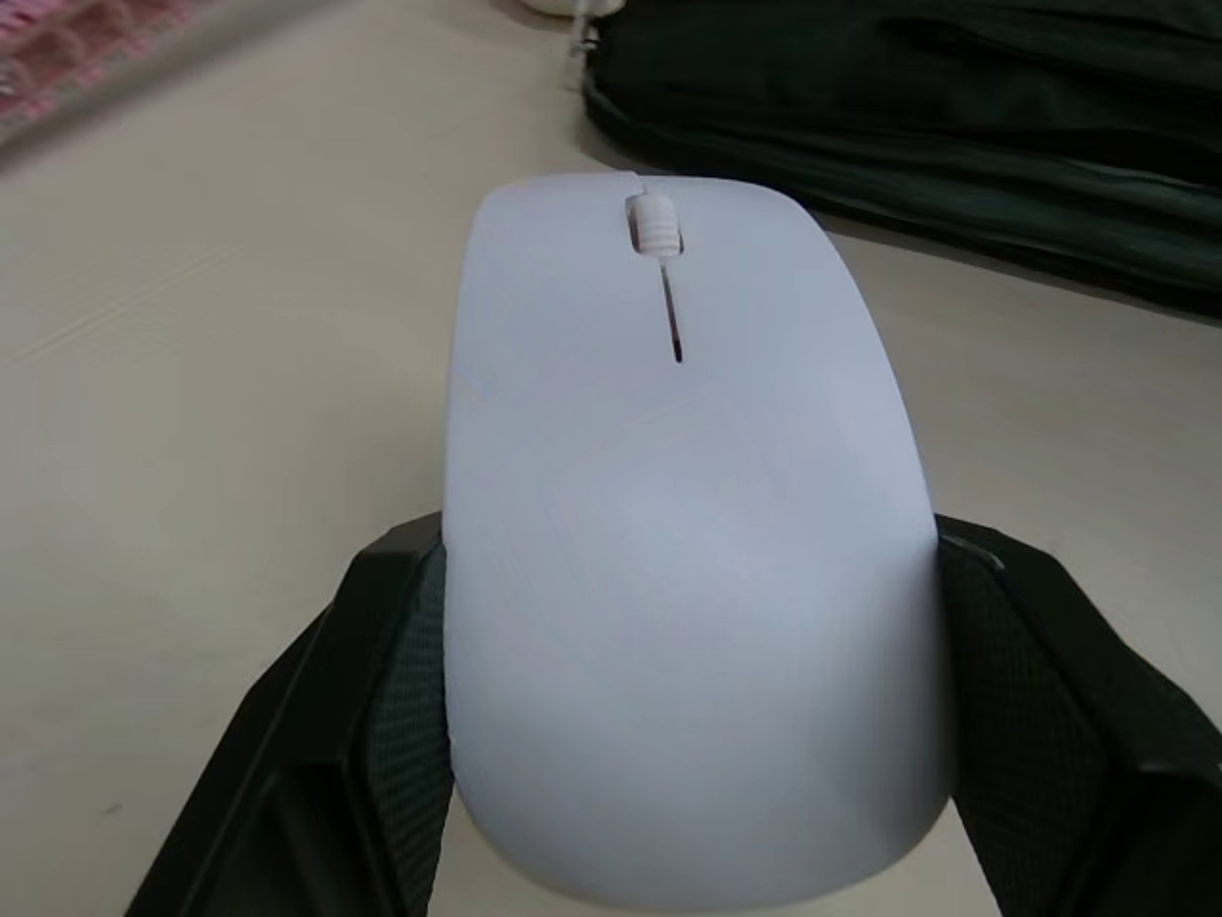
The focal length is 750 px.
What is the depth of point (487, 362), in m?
0.094
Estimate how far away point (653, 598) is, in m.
0.076
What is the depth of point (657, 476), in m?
0.083
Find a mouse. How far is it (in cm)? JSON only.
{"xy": [697, 679], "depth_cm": 7.4}
